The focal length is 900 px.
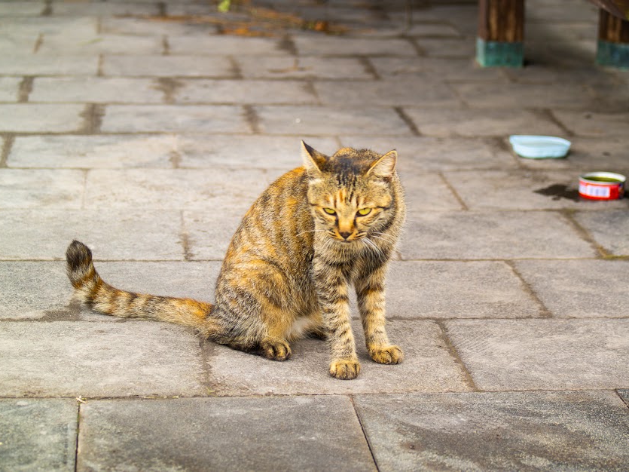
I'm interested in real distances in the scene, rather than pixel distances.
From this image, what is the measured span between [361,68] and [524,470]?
6.35m

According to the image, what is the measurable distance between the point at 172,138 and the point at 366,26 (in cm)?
445

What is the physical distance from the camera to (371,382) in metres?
3.96

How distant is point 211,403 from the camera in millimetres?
3707

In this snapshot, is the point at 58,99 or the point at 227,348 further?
the point at 58,99

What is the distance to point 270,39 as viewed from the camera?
10.1m

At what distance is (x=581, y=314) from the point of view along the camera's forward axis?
4676 mm

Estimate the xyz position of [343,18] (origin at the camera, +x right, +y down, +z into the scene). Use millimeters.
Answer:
(352, -2671, 11112)

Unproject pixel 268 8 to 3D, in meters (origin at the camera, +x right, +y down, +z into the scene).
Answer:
(-0.58, -2.86, 11.36)

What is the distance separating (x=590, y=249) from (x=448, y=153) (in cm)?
186

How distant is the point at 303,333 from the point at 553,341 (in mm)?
1213

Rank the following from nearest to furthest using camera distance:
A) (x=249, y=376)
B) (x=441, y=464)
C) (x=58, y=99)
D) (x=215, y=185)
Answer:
(x=441, y=464) → (x=249, y=376) → (x=215, y=185) → (x=58, y=99)

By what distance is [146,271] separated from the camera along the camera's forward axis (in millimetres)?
4995

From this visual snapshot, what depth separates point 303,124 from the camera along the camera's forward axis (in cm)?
754

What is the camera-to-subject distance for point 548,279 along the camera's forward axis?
5.09m

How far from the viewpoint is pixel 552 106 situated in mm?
8177

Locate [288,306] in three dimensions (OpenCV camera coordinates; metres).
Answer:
(-0.12, 0.33, 4.18)

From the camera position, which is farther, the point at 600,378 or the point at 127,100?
the point at 127,100

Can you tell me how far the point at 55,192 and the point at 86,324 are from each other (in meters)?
1.92

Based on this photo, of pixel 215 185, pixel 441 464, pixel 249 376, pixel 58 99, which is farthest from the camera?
pixel 58 99

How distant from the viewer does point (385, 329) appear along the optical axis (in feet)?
14.4

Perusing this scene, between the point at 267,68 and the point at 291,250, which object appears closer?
the point at 291,250

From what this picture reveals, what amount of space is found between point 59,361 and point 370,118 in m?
4.37
